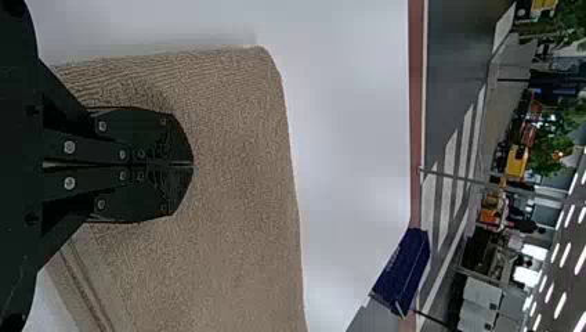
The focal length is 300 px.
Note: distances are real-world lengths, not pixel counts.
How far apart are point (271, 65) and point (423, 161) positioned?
3.736 meters

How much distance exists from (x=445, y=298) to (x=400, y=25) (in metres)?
8.238

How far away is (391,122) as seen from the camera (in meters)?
0.493

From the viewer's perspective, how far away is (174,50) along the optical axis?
20.8 cm

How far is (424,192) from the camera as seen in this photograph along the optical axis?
154.08 inches

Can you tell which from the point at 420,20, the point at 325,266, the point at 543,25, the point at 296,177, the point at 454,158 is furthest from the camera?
the point at 543,25

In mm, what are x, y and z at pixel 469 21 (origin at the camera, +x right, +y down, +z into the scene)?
(2381, -1939, 4008)

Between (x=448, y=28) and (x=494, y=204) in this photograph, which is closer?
(x=448, y=28)

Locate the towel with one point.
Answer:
[235, 151]

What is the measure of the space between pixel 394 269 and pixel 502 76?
625.2 centimetres

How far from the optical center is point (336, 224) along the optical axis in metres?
0.433

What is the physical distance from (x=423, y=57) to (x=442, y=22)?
622 mm

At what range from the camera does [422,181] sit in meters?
3.704

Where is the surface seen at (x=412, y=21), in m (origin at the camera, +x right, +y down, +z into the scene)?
(1.061, -1.274, 2.641)

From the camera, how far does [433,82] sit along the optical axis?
131.90 inches

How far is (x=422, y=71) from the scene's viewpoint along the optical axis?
3.044 meters

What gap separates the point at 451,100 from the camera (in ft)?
13.264

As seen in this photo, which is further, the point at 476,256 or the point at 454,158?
the point at 476,256
